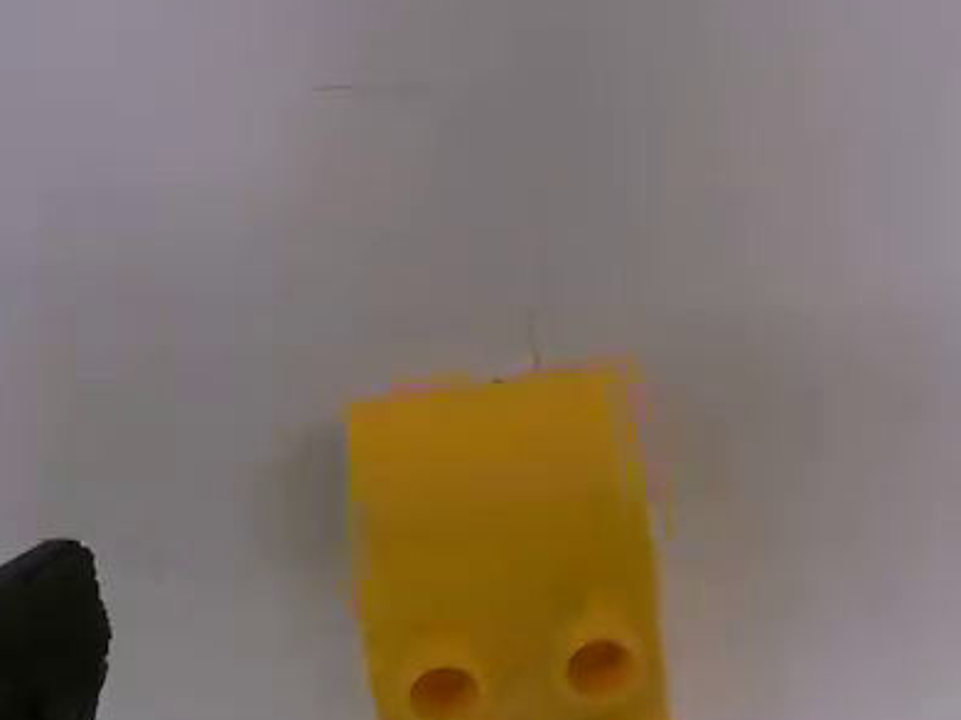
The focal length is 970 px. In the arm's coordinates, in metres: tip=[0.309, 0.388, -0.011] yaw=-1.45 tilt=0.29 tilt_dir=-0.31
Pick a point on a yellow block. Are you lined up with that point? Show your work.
Yellow block: at (512, 549)
Going straight down, the gripper lands at: (558, 590)
Offset right in the picture ≈ -0.004 m
Offset up in the picture ≈ 0.005 m
Picture right, in the arm's axes = (cos(yaw), sin(yaw)) = (cos(-1.45), sin(-1.45)) = (0.121, -0.993)
Picture up, in the arm's axes = (-sin(yaw), cos(yaw)) = (0.993, 0.121)
Move = offset right × picture right + offset up × picture up = -0.004 × (0.121, -0.993) + 0.005 × (0.993, 0.121) = (0.004, 0.005) m
New position = tip + move = (0.309, 0.388) + (0.004, 0.005) = (0.313, 0.393) m
Length of the move = √(0.004² + 0.005²) = 0.006 m
Lined up (within 0.02 m)? 0.006 < 0.02, so yes
